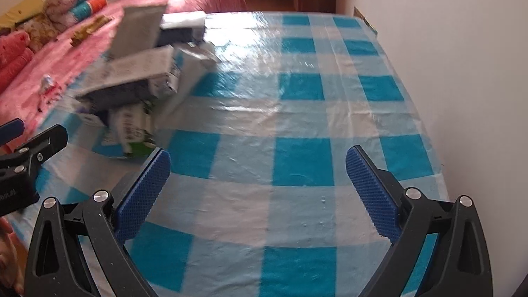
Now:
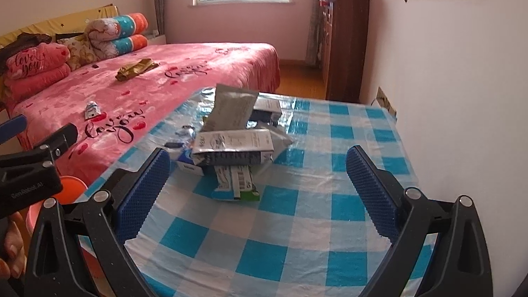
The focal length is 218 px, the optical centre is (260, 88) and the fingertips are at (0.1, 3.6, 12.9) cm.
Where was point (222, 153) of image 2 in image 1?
[102, 90]
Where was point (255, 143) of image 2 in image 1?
[146, 68]
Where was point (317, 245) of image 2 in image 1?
[243, 235]
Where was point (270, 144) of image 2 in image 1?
[166, 65]
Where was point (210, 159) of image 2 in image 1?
[95, 102]
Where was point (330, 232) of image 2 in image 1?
[268, 209]
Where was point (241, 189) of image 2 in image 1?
[129, 140]
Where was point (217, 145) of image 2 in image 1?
[103, 80]
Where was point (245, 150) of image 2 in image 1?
[128, 81]
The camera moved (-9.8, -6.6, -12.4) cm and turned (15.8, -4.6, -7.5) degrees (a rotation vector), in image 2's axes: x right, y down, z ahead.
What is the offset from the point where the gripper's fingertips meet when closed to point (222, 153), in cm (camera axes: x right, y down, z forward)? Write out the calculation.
Match in image 1: (102, 90)
Lens distortion: too large to triangulate
Depth: about 32.5 cm
Right of the camera: about -5.9 cm
Down from the camera: about 10.1 cm
From the fingertips = (right, down, depth) - fingertips = (-5.9, 10.1, 32.5) - (0.1, 3.6, 12.9) = (-6.0, 6.5, 19.6) cm
Between the fingers? no
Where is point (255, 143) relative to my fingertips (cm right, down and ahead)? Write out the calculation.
Match in image 1: (146, 68)
Lens distortion: too large to triangulate
Depth: about 34.4 cm
Right of the camera: about -0.7 cm
Down from the camera: about 8.9 cm
From the fingertips = (right, down, depth) - fingertips = (-0.7, 8.9, 34.4) - (0.1, 3.6, 12.9) = (-0.8, 5.3, 21.5) cm
Between the fingers? no
